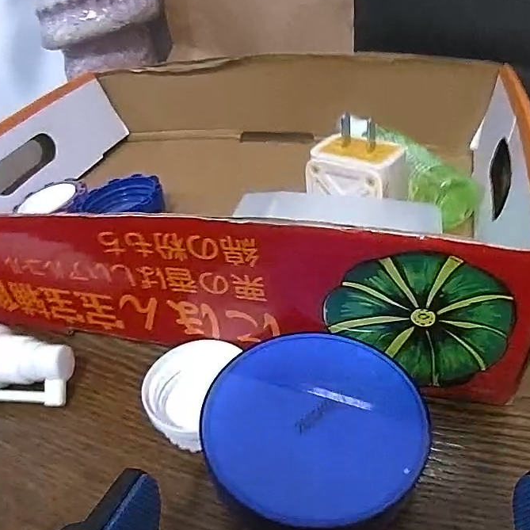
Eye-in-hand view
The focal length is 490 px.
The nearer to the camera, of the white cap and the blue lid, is the blue lid.
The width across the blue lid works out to 64 mm.
